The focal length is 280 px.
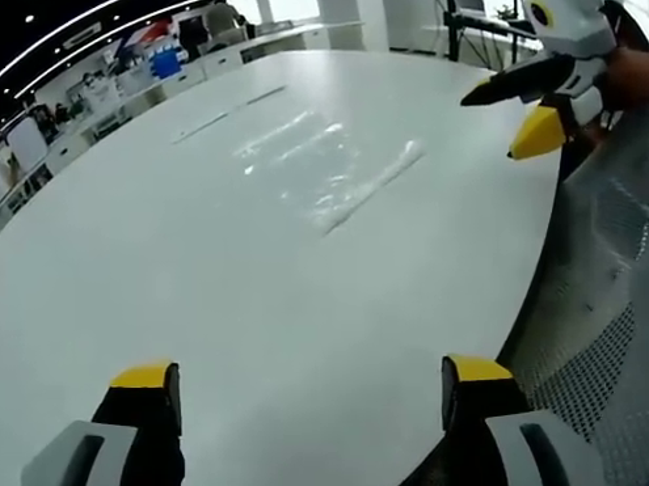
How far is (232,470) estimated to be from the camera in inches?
4.59

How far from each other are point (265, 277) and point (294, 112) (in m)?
0.349

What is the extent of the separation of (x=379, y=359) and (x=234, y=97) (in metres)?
0.689

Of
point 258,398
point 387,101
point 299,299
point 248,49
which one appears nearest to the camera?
point 258,398

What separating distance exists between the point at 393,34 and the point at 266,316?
4.735 m

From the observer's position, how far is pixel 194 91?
2.799 feet

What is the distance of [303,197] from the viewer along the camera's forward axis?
27.5 cm

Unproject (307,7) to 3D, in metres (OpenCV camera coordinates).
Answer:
(-0.191, -3.629, 3.121)

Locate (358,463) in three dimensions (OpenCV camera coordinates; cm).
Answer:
(2.1, 12.0, 11.6)

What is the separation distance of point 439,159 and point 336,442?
0.288 metres

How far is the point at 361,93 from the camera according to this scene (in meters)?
0.468

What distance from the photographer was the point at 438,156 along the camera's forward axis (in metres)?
0.289

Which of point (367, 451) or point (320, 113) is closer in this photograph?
point (367, 451)

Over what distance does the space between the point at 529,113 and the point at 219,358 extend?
57.0 centimetres

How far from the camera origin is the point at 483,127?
12.88 inches

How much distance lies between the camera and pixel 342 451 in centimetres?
12.2

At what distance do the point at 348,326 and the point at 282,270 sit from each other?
7.1cm

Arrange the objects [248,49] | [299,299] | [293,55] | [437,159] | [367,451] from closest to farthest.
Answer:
[367,451]
[299,299]
[437,159]
[293,55]
[248,49]

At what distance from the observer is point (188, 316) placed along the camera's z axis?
19.8 centimetres

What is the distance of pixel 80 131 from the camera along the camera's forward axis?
1471 mm

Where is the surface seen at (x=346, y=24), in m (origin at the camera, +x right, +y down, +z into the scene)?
(0.361, -2.985, 2.923)

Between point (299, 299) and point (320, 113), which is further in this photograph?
point (320, 113)

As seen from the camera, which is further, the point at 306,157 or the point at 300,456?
the point at 306,157
